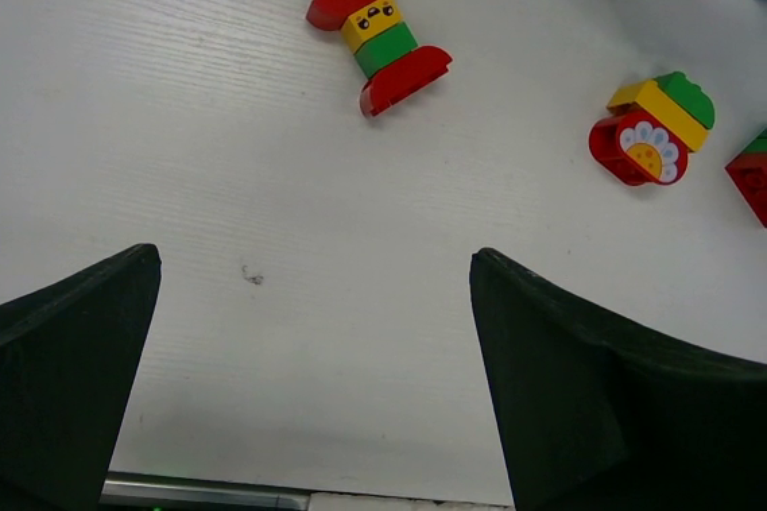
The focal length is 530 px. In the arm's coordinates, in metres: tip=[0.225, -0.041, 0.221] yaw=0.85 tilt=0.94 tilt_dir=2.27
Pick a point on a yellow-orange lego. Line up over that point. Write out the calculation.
Yellow-orange lego: at (367, 23)
Where the gripper would land: (261, 234)
Gap right in the picture ~ 0.063 m
Gap up in the picture ~ 0.135 m
Picture right, in the arm's axes = (cos(yaw), sin(yaw)) = (cos(0.85), sin(0.85)) = (0.660, 0.751)
Picture up, in the arm's axes = (-sin(yaw), cos(yaw)) = (-0.751, 0.660)
Move = gap right * picture right + gap up * picture up = 0.063 * (0.660, 0.751) + 0.135 * (-0.751, 0.660) = (-0.060, 0.136) m
Target = tip + move = (0.225, -0.041) + (-0.060, 0.136) = (0.165, 0.095) m
Length of the move = sqrt((-0.060)**2 + 0.136**2) = 0.149 m
Lined up before moving (within 0.02 m)? 0.149 >= 0.02, so no
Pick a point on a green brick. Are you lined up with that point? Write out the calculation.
Green brick: at (396, 41)
Where the gripper would land: (261, 234)
Gap right in the picture ~ 0.083 m
Gap up in the picture ~ 0.125 m
Picture right, in the arm's axes = (cos(yaw), sin(yaw)) = (cos(0.85), sin(0.85)) = (0.660, 0.751)
Picture up, in the arm's axes = (-sin(yaw), cos(yaw)) = (-0.751, 0.660)
Move = gap right * picture right + gap up * picture up = 0.083 * (0.660, 0.751) + 0.125 * (-0.751, 0.660) = (-0.039, 0.145) m
Target = tip + move = (0.225, -0.041) + (-0.039, 0.145) = (0.186, 0.104) m
Length of the move = sqrt((-0.039)**2 + 0.145**2) = 0.150 m
Lined up (within 0.02 m)? 0.150 >= 0.02, so no
